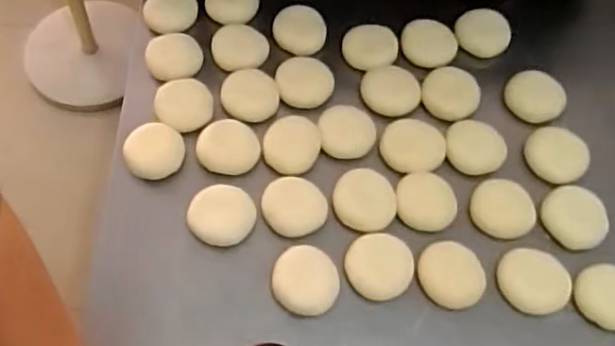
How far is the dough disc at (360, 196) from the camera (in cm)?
64.0
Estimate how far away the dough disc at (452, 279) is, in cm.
60.3
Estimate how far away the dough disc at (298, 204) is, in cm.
63.7
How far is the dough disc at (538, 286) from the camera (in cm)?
60.6
